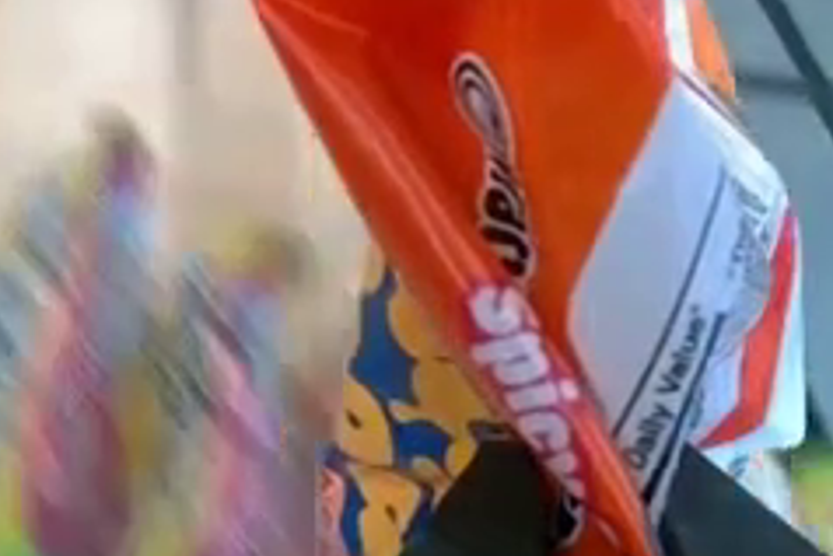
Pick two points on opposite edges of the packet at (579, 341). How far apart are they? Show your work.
Real size ≈ 4.2 cm
Opposite edges: (356, 365), (795, 318)
Size in the image = sqrt((795 - 356)^2 + (365 - 318)^2) = 442 px
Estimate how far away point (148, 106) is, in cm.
48.0
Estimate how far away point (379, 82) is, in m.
0.094
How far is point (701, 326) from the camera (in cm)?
9.3
